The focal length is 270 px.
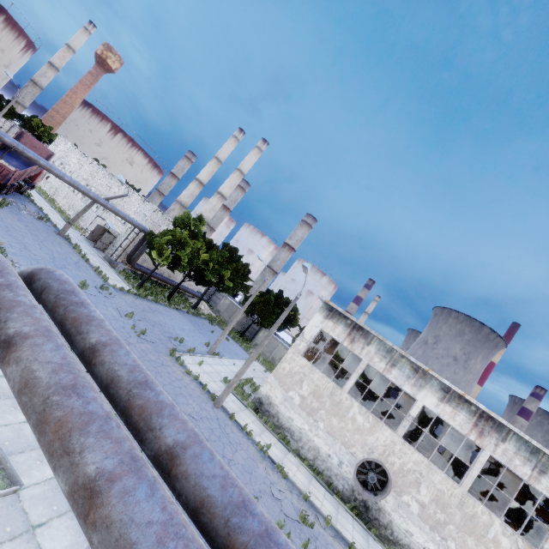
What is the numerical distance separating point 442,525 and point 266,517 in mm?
20032

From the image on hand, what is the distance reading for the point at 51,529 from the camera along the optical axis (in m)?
6.36

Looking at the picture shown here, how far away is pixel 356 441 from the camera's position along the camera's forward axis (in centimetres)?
1823

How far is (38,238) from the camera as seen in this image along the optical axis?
2206 centimetres

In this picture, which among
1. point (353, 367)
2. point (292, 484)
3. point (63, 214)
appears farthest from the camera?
point (63, 214)

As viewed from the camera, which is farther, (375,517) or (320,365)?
(320,365)

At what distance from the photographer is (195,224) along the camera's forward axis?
2873 centimetres

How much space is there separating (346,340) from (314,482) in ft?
30.0

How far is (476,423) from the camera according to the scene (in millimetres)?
16812

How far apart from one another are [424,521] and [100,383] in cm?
2108

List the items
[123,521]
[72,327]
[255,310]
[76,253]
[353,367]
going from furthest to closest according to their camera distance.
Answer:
1. [255,310]
2. [76,253]
3. [353,367]
4. [72,327]
5. [123,521]

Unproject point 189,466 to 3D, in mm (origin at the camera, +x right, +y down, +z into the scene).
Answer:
(-947, 2128, 3047)

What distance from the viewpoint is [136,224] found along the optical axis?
2864 centimetres

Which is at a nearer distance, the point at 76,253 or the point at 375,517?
the point at 375,517

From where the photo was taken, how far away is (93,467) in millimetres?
2273

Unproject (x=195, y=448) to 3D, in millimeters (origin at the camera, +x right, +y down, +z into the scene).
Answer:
(-925, 2025, 3199)

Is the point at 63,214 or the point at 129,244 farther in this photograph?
the point at 63,214

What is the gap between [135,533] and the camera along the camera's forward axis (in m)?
2.03

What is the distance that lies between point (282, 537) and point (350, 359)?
154 feet

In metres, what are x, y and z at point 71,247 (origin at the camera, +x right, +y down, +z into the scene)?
(-19.02, -2.53, 25.73)

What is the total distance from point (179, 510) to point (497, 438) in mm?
21277

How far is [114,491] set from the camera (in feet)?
7.18

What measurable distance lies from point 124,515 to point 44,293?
3.88 m
